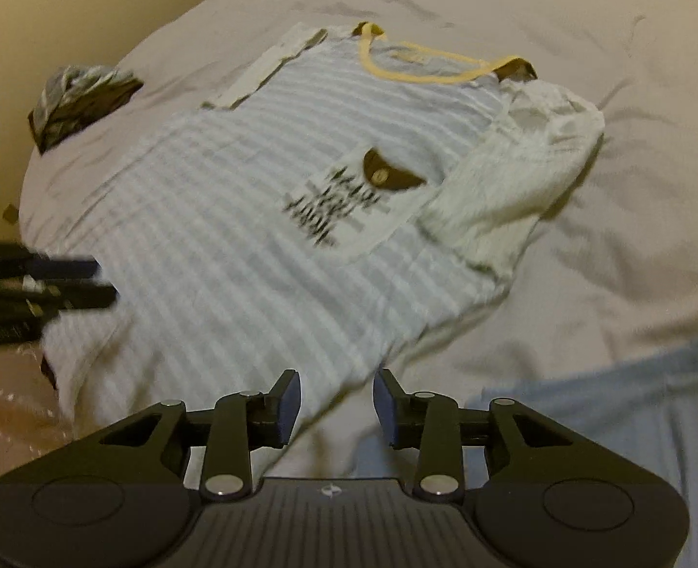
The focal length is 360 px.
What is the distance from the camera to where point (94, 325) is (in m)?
0.281

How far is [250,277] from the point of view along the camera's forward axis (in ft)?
0.832

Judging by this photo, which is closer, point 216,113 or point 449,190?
point 449,190

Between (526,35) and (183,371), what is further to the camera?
(526,35)

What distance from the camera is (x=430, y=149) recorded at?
0.271 metres

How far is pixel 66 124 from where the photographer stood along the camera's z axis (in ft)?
1.827

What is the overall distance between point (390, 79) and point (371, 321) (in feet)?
0.869

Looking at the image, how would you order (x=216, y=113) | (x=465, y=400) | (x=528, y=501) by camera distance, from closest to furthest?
1. (x=528, y=501)
2. (x=465, y=400)
3. (x=216, y=113)

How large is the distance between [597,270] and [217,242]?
0.923ft

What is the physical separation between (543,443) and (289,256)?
0.697ft

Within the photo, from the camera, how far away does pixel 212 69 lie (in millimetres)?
486

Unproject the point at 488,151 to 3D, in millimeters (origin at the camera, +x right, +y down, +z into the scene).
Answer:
(108, -103, 251)

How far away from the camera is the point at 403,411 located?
3.87 inches

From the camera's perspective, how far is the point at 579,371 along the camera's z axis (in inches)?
7.01

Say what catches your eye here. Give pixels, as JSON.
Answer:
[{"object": "light grey duvet", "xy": [627, 234]}, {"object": "light blue garment", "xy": [602, 404]}]

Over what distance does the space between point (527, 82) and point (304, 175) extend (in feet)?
0.782

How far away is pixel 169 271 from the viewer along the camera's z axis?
0.907 feet

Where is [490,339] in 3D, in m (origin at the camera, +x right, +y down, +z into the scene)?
(0.088, 0.034, 0.210)
